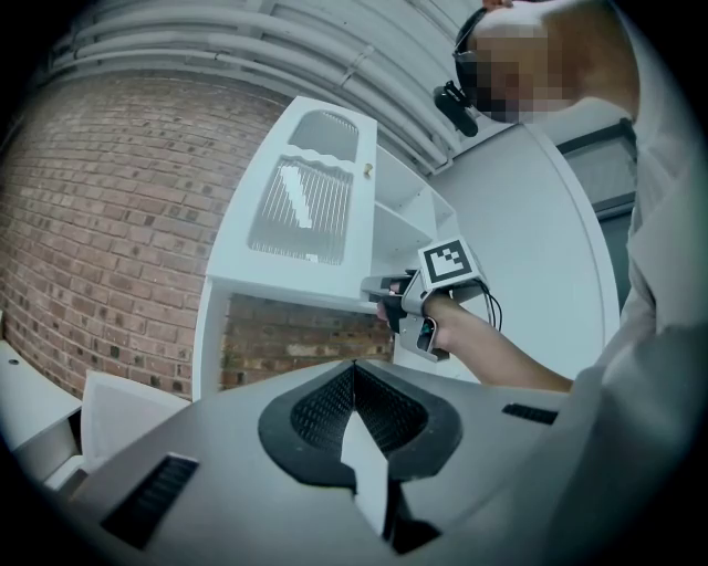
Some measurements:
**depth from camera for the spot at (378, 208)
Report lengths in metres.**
0.51 m

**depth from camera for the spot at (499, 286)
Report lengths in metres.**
0.89 m

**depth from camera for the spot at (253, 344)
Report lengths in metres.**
0.51 m

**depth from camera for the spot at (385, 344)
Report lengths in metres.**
0.84 m

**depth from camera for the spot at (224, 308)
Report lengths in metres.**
0.39 m

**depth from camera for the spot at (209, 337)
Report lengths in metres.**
0.26 m

